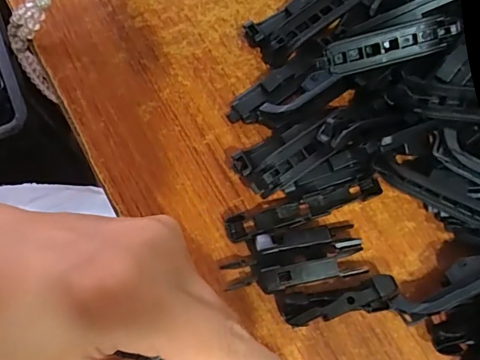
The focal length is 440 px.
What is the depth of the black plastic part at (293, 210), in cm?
24.1
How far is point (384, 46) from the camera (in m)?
0.238
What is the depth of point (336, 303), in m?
0.215
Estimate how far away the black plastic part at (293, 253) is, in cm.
23.1
